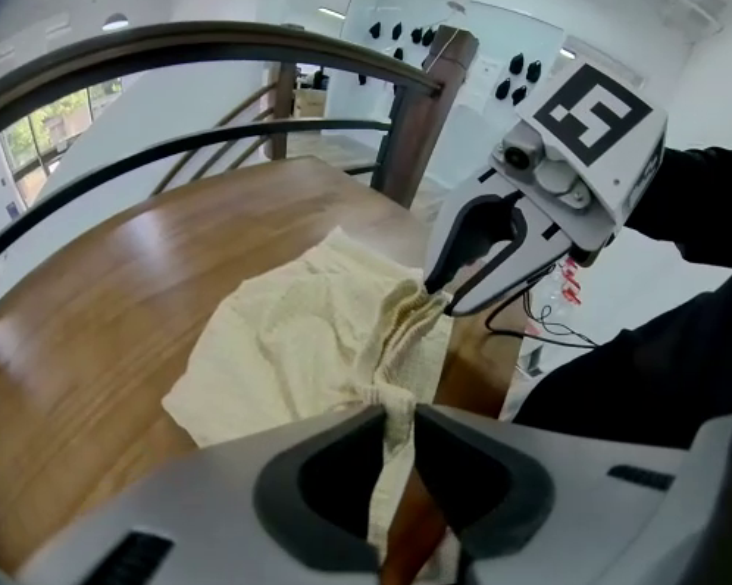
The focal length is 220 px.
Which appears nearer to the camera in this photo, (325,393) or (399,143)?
(325,393)

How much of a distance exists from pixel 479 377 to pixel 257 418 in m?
0.221

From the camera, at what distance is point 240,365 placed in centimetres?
17.3

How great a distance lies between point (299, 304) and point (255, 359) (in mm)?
66

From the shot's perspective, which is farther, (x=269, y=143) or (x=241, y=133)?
(x=269, y=143)

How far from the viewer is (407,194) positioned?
1187 mm

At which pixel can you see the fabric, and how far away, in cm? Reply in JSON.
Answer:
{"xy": [310, 346], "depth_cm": 19.5}

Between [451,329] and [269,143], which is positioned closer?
[451,329]

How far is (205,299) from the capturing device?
21.8 centimetres

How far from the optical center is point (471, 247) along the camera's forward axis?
17.2 cm

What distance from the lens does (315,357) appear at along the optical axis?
189 millimetres

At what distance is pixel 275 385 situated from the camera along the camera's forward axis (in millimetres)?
169

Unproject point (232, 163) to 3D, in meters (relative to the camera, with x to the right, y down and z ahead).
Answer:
(-1.149, -1.079, 1.634)

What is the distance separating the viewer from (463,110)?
6.790ft

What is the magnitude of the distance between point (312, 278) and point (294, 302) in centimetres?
3.3

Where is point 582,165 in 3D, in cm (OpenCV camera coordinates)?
(11.8, -7.4, 8.0)

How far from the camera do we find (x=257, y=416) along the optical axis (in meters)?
0.155

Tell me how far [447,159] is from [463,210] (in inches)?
120.80
